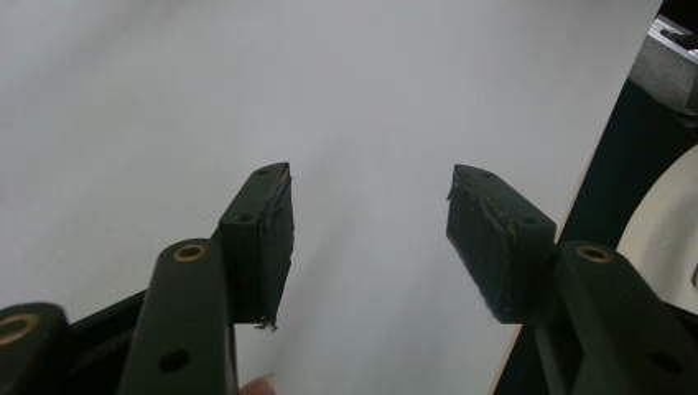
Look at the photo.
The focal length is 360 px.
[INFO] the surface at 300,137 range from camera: 7.0 inches
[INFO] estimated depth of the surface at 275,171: 4.1 inches
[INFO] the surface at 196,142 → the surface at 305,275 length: 3.2 inches
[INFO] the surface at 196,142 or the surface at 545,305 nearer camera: the surface at 545,305
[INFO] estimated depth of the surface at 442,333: 6.2 inches
